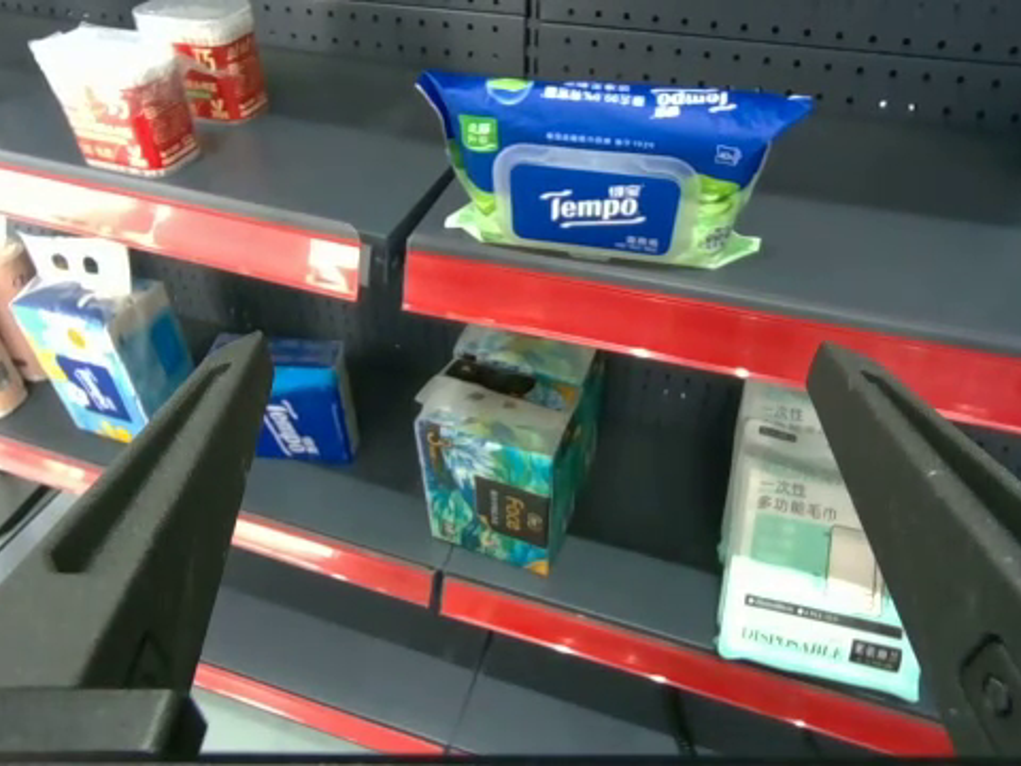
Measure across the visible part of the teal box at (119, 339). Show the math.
Physical size ≈ 15.2 cm
Edges: (50, 377), (172, 311)
Size in the image = √((172 − 50)² + (377 − 311)²) = 139 px
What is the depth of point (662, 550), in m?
0.707
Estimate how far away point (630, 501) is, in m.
0.749
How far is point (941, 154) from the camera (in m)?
0.521
